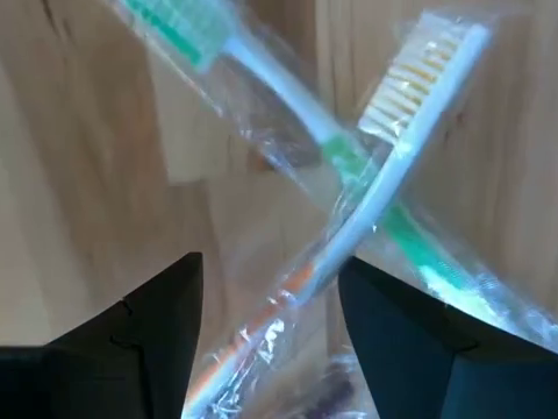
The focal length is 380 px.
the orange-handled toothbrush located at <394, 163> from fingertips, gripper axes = Right by 3 centimeters, up by 3 centimeters, forward by 0 centimeters.
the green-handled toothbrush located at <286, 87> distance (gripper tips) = 5 centimeters.
